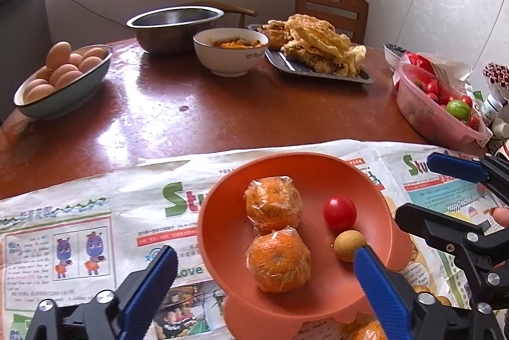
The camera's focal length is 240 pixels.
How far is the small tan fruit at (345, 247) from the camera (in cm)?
18.2
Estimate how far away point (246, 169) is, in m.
0.19
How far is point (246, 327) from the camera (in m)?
0.12
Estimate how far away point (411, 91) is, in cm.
29.7
